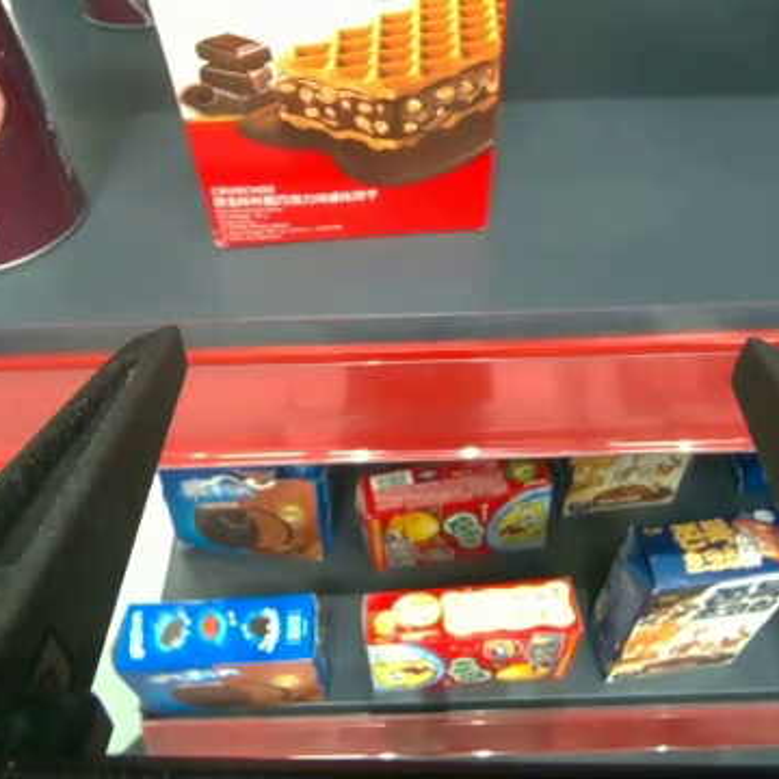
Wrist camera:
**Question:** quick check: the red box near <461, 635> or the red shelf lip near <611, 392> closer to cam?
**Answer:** The red shelf lip.

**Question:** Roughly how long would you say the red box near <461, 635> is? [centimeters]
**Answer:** 14.4 centimeters.

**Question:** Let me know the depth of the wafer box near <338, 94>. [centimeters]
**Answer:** 21.1 centimeters.

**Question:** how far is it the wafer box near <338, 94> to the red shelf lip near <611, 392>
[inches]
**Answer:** 4.9 inches.

